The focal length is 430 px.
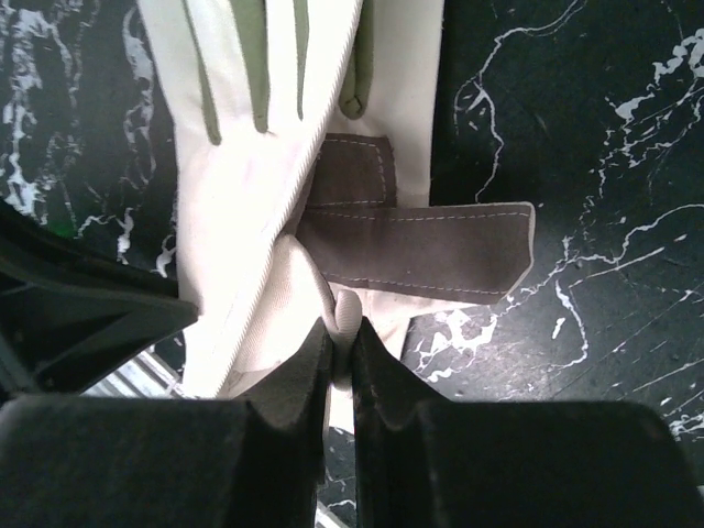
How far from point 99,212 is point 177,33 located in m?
0.142

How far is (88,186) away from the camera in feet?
0.905

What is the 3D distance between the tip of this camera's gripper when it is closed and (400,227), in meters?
0.056

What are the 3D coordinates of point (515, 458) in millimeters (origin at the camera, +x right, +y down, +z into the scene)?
(12, 13, 30)

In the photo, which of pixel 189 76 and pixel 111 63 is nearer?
pixel 189 76

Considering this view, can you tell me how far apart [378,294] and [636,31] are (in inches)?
5.32

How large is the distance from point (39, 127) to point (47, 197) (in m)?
0.048

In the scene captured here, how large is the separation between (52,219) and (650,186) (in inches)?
13.90

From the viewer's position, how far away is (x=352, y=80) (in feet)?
0.583

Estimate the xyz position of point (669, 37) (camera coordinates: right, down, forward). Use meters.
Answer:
(0.105, -0.076, 0.141)

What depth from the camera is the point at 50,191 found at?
0.961ft

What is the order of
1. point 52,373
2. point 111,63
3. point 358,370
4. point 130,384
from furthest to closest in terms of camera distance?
point 130,384, point 111,63, point 52,373, point 358,370

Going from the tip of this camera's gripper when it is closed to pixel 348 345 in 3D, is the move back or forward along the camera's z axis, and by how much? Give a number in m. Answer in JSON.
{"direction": "back", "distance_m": 0.026}

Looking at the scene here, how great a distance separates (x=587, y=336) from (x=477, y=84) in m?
0.115

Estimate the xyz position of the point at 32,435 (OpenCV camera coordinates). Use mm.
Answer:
(-23, 12, 31)

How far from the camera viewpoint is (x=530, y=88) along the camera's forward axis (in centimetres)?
16.2

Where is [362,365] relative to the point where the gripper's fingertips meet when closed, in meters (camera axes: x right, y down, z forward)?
(0.005, 0.002, -0.051)

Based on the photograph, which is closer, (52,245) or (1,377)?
(1,377)

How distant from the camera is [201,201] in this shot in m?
0.208

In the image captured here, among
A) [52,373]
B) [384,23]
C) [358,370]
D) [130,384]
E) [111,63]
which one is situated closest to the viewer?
[358,370]

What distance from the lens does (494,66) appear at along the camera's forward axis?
0.164 meters

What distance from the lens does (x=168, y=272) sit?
27.2 centimetres

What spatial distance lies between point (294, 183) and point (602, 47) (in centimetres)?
11.8

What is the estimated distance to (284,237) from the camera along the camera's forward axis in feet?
0.543

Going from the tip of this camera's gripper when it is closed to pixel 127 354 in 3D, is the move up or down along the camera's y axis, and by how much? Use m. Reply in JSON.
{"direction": "down", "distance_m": 0.024}

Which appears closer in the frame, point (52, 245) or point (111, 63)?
point (52, 245)

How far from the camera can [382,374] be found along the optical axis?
0.091m
